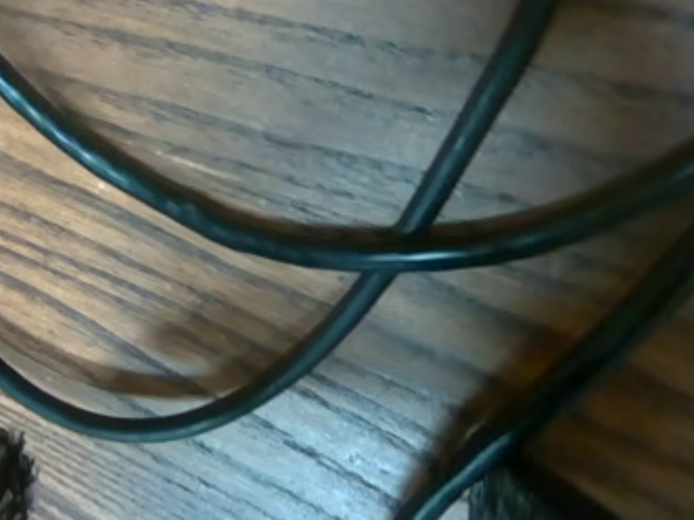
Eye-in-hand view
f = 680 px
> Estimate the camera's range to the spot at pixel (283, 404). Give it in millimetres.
The distance from the camera to the spot at pixel (283, 404) is 109mm.
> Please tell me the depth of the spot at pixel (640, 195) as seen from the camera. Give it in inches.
The distance between the lens and the spot at pixel (640, 195) is 3.4in.
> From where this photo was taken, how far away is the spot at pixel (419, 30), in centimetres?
From the lens, the spot at pixel (419, 30) is about 8.9cm away.
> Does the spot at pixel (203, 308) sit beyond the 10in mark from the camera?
No.
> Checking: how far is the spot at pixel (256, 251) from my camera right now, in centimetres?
From where the picture was taken, the spot at pixel (256, 251) is about 10.1cm away.
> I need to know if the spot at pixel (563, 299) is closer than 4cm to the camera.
No.
